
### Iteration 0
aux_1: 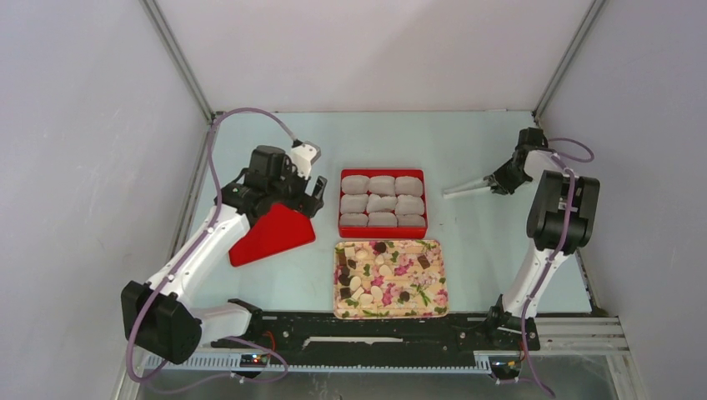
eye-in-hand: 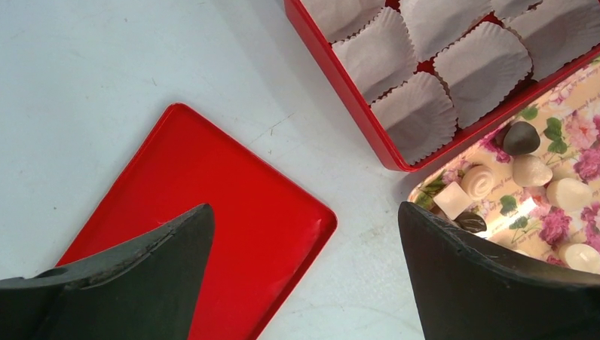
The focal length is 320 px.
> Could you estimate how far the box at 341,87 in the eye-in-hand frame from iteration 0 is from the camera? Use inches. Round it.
about 11 in
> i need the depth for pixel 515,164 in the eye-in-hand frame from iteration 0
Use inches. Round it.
about 12 in

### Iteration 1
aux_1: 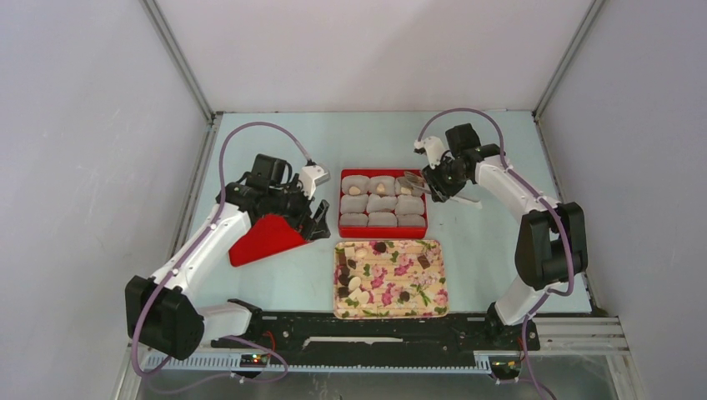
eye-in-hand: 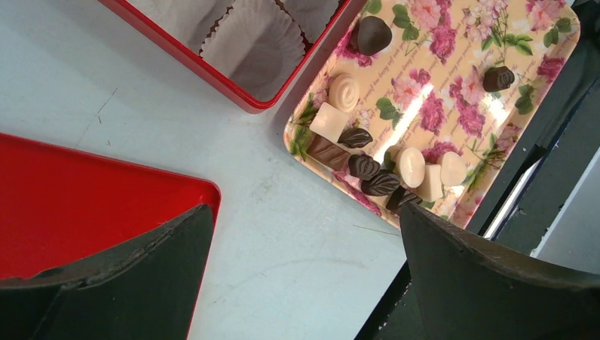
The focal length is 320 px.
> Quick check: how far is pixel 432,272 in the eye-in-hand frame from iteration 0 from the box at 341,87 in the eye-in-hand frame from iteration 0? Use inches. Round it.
about 8 in
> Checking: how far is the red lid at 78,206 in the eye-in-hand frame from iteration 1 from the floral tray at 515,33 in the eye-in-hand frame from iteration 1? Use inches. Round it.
about 18 in
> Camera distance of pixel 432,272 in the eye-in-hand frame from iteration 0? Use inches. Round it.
about 4 in
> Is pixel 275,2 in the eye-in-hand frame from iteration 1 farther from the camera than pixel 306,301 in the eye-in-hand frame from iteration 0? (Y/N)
N
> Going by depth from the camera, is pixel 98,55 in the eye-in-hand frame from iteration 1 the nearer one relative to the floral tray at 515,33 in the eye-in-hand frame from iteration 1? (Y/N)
Y
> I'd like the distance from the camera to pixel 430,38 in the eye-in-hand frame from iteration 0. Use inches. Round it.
about 12 in
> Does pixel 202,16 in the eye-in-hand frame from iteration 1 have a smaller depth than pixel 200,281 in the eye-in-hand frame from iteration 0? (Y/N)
N
